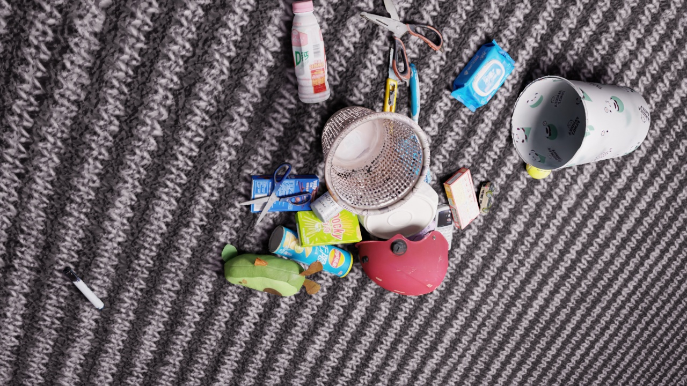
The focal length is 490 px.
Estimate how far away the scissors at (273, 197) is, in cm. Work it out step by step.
Edges: (238, 204), (319, 181)
True span parallel to the image plane ~ 19.1 cm
Span in pixels = sqrt((319 - 238)**2 + (204 - 181)**2) = 84 px
Distance from the camera = focal length * true span / span in pixels = 490 * 19.1 / 84 = 111.4 cm
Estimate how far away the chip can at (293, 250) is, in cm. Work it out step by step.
Edges: (270, 236), (351, 268)
True span parallel to the image plane ~ 21.7 cm
Span in pixels = sqrt((351 - 270)**2 + (268 - 236)**2) = 87 px
Distance from the camera = focal length * true span / span in pixels = 490 * 21.7 / 87 = 122.2 cm
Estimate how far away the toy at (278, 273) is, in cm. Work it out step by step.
Edges: (223, 266), (319, 285)
True span parallel to the image plane ~ 23.5 cm
Span in pixels = sqrt((319 - 223)**2 + (285 - 266)**2) = 98 px
Distance from the camera = focal length * true span / span in pixels = 490 * 23.5 / 98 = 117.5 cm
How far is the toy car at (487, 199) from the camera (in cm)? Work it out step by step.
Edges: (488, 181), (484, 214)
True span parallel to the image plane ~ 9.2 cm
Span in pixels = sqrt((488 - 484)**2 + (214 - 181)**2) = 33 px
Distance from the camera = focal length * true span / span in pixels = 490 * 9.2 / 33 = 136.6 cm
